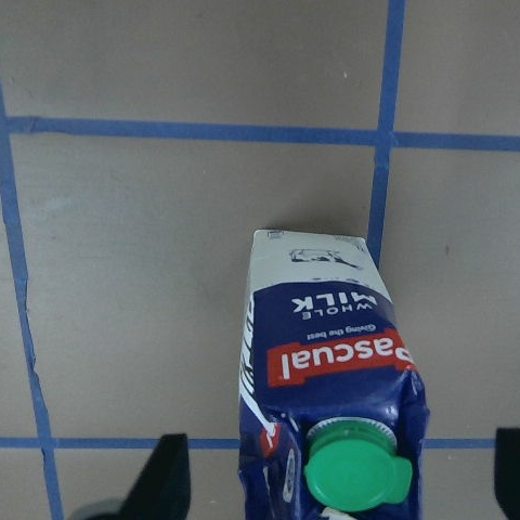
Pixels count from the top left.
left/right + up/down from the gripper axis to the green cap
Report lengths in mm. -> right by 6mm, down by 11mm
